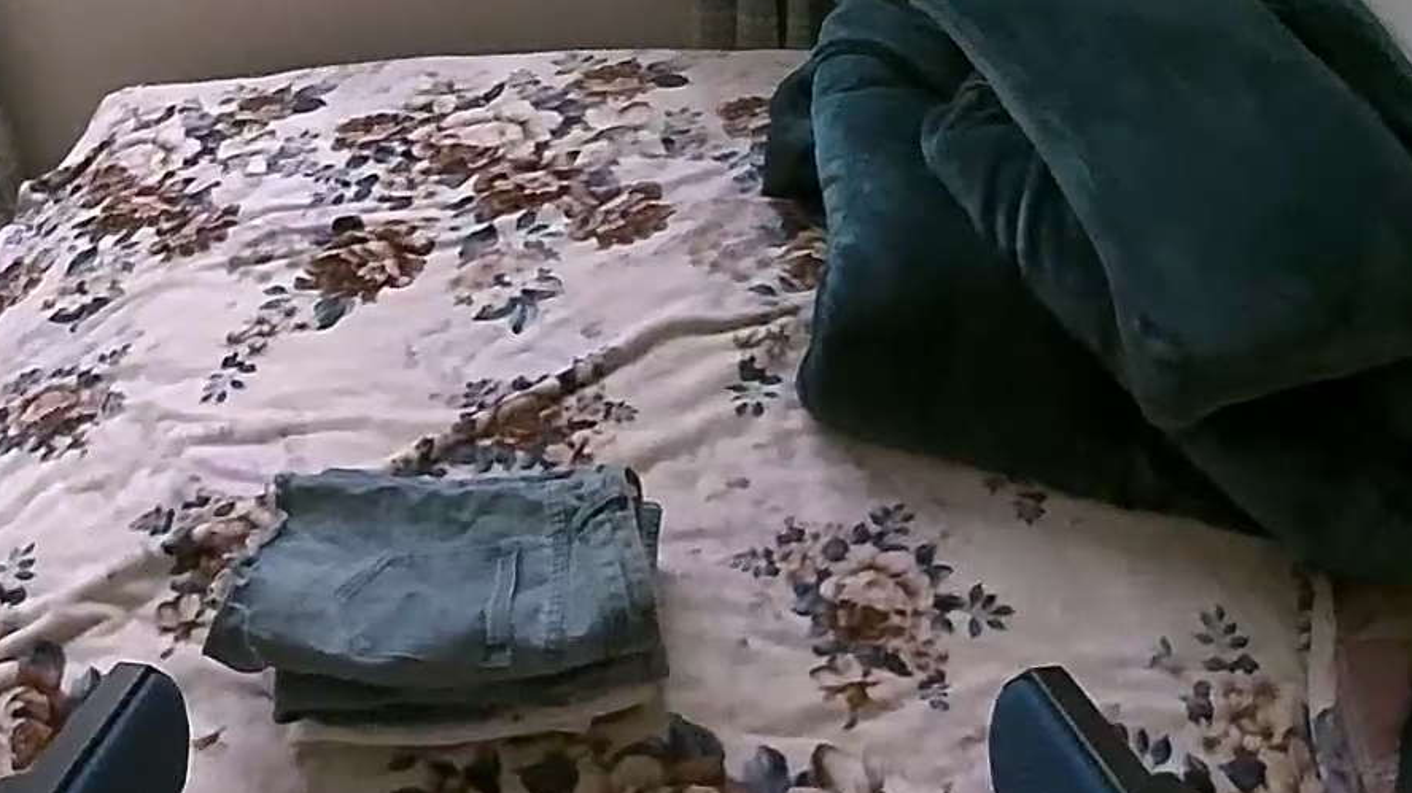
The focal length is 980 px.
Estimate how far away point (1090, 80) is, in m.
0.845
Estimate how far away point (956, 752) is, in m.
0.684
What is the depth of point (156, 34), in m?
1.815
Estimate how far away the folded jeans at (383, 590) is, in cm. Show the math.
True size: about 30.0 cm
Endpoints: (231, 594), (654, 584)
Size in the image = sqrt((654 - 231)^2 + (594 - 584)^2) = 423 px
Depth = focal length * true size / size in the image = 980 * 30.0 / 423 = 69.5 cm
